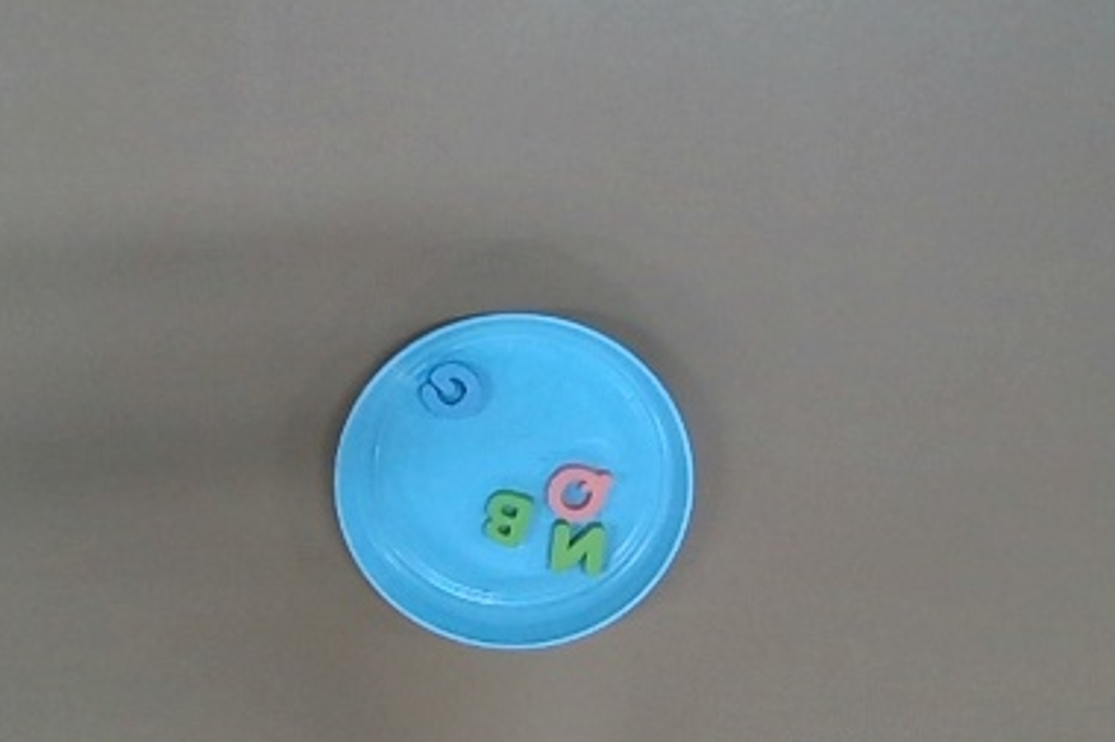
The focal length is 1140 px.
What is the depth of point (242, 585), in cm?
66.6
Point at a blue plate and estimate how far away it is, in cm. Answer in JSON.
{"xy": [512, 476], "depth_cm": 64.8}
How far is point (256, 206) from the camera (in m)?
0.61
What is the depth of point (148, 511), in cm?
65.3
